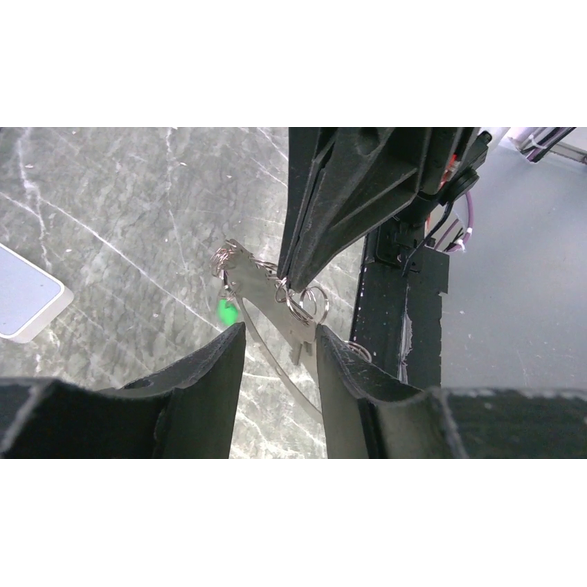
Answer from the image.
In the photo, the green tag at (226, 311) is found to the left of the gripper.
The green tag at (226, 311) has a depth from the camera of 0.345 m.
